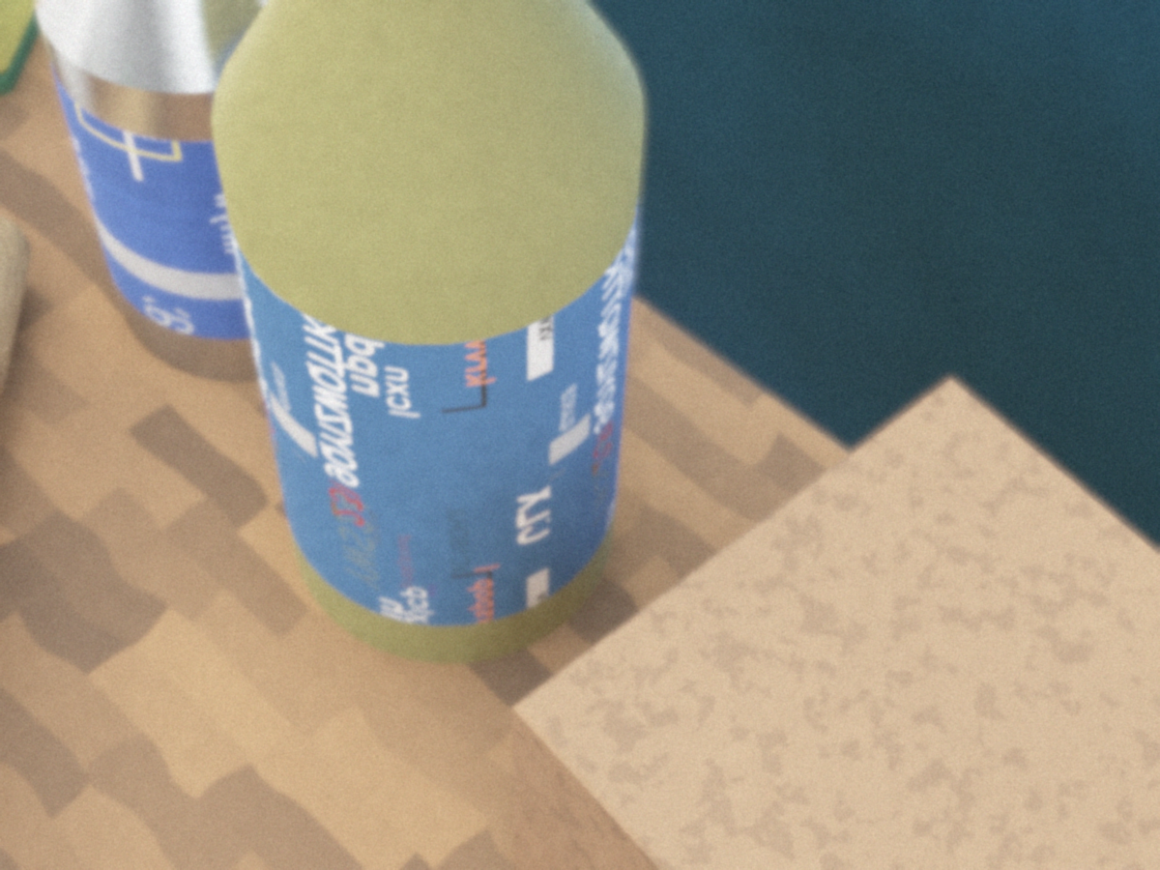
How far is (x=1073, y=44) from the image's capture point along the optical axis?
722 mm

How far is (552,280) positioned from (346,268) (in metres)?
0.03

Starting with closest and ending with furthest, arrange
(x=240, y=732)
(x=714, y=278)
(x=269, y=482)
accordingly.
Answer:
1. (x=240, y=732)
2. (x=269, y=482)
3. (x=714, y=278)

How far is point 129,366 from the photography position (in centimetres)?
39.1

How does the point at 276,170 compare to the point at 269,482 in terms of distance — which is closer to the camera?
the point at 276,170

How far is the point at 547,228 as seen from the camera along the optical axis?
0.26m

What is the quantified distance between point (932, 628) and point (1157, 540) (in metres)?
0.64

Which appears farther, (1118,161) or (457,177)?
(1118,161)

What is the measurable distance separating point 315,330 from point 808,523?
81 millimetres

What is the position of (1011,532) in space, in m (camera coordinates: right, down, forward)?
(0.067, 0.015, 0.286)

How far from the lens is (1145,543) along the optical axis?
28.6 centimetres

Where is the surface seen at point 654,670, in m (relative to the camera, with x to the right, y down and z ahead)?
(0.011, 0.035, 0.271)

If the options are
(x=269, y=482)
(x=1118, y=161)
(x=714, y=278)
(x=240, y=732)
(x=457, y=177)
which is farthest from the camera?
(x=714, y=278)

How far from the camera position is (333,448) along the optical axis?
0.30 m

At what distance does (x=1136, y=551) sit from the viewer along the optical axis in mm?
285

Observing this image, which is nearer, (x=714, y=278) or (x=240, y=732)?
(x=240, y=732)

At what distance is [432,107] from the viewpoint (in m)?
0.25

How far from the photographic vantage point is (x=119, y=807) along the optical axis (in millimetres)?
334

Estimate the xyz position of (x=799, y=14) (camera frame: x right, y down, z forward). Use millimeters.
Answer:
(98, -188, 823)

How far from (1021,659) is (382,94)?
124 mm

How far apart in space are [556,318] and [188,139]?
0.303ft

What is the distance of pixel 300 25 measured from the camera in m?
0.25

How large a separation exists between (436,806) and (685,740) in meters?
0.09
